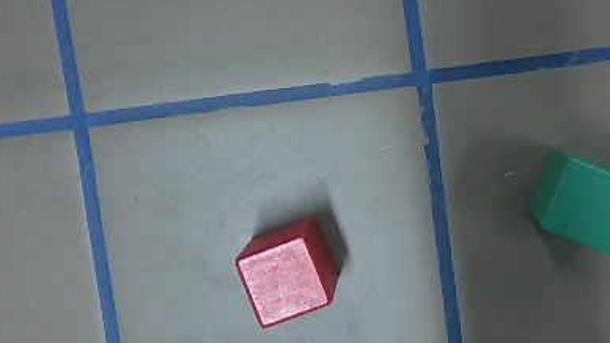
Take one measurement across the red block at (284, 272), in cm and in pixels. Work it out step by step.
Physical size ≈ 6.0 cm
Edges: (246, 287), (330, 256)
Apparent size = √((330 − 246)² + (287 − 256)²) = 90 px
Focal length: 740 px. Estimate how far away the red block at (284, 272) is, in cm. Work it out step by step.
Distance from the camera = focal length × physical size / apparent size = 740 × 6.0 / 90 = 49.3 cm
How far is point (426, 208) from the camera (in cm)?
51.2
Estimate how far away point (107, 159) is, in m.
0.510
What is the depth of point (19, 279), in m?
0.521
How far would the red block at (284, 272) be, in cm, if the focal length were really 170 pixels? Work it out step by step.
Distance from the camera = focal length × physical size / apparent size = 170 × 6.0 / 90 = 11.3 cm
